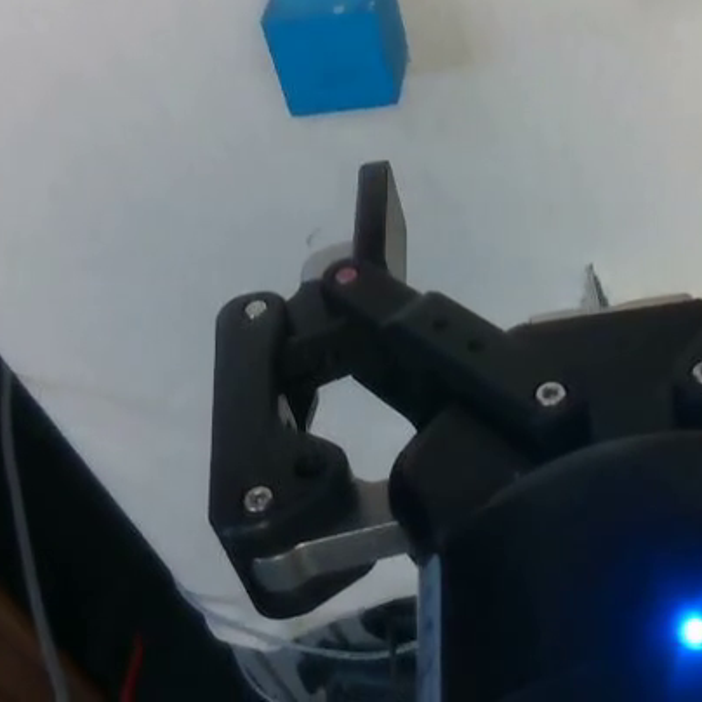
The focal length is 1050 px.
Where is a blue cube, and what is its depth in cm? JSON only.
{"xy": [334, 32], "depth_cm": 44.4}
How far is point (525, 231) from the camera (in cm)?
57.5
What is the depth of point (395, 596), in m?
0.82
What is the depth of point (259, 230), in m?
0.59
